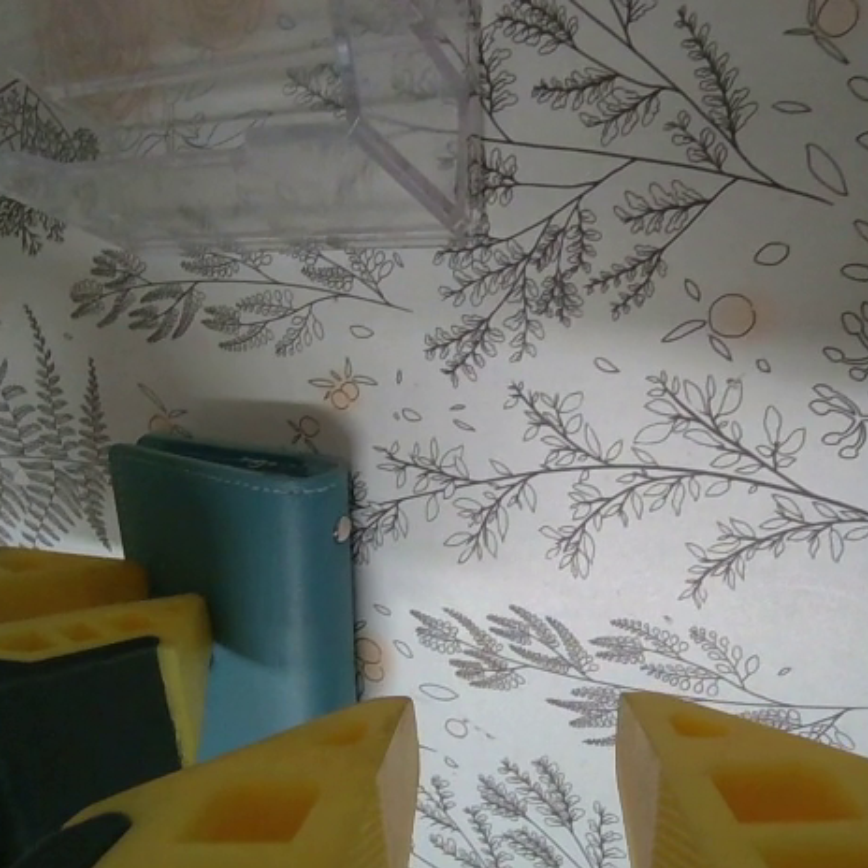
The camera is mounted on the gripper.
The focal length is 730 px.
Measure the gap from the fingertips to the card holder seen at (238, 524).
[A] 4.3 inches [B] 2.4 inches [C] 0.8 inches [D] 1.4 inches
[A] 4.3 inches
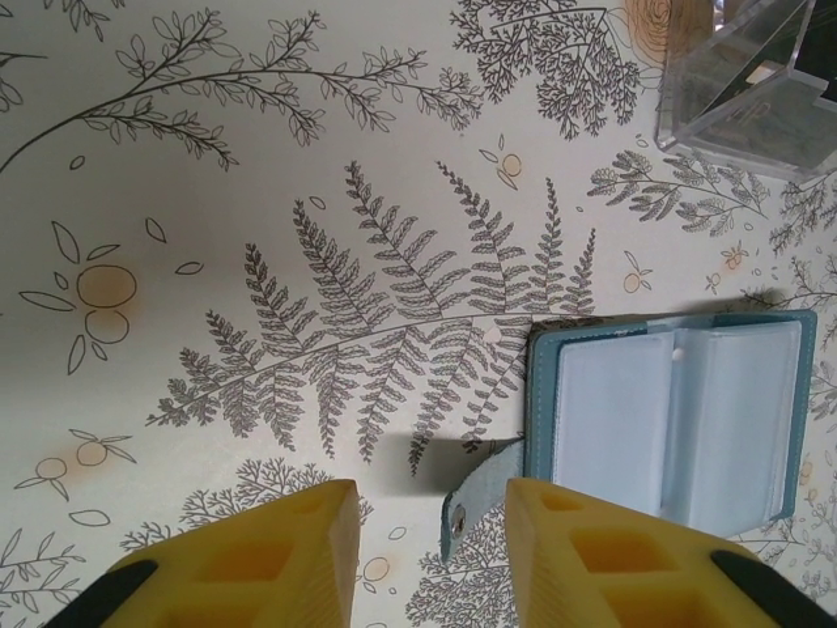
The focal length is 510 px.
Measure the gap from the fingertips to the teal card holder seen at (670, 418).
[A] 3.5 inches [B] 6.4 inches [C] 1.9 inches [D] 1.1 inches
[B] 6.4 inches
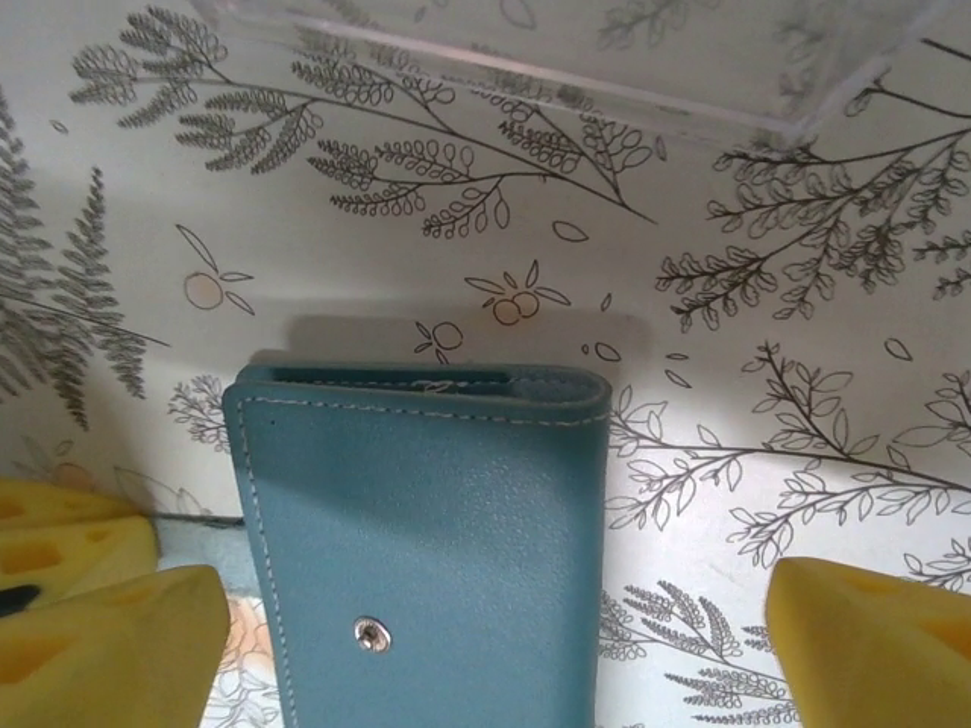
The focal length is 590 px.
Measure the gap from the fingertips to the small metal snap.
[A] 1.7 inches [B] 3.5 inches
[A] 1.7 inches
